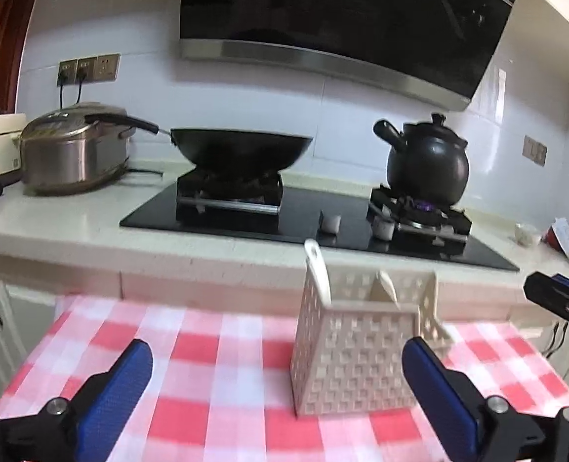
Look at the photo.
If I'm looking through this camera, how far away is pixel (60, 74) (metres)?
0.755 metres
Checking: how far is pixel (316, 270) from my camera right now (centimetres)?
26.6 centimetres
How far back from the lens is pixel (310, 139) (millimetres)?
603 millimetres
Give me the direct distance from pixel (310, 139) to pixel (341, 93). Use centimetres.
39.8 centimetres
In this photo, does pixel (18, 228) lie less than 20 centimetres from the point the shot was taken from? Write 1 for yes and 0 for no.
0
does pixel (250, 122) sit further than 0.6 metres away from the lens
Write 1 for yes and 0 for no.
1
